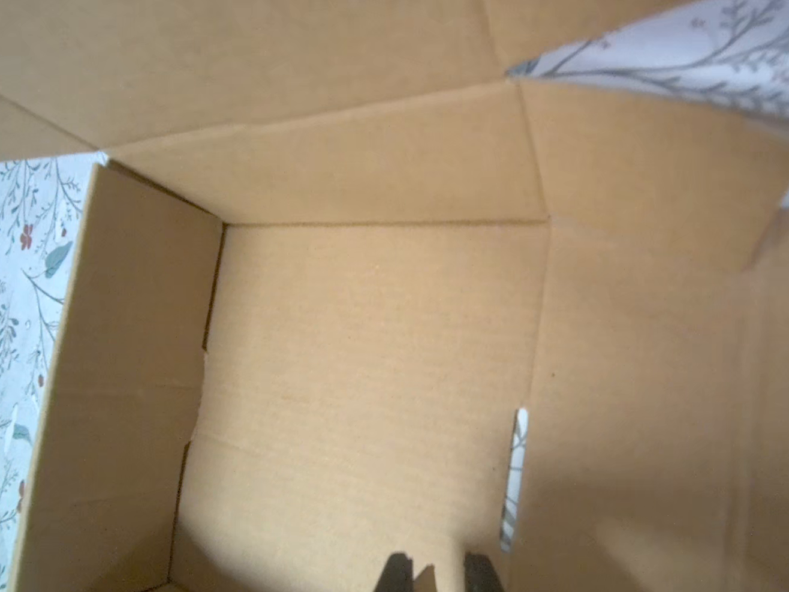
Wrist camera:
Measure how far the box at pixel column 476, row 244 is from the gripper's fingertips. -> 8.7 cm.
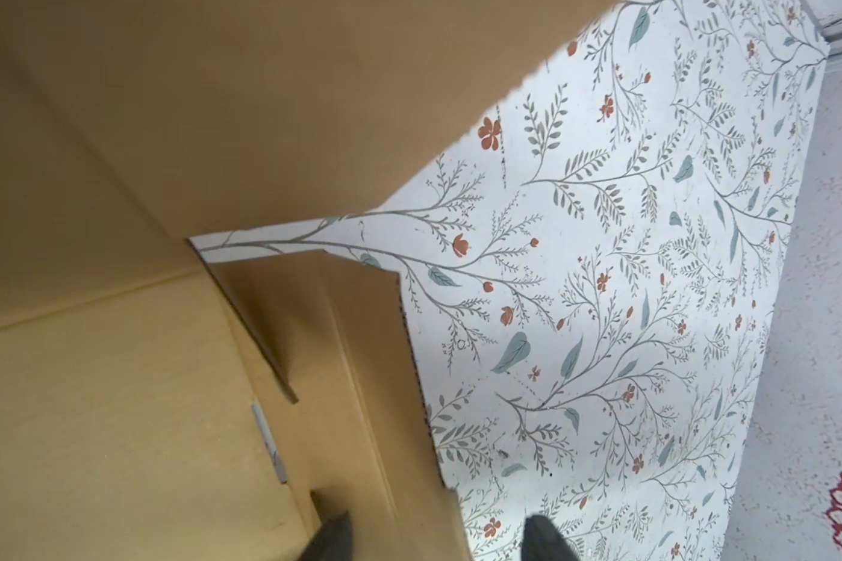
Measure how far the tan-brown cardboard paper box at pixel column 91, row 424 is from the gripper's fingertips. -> 13.1 cm.
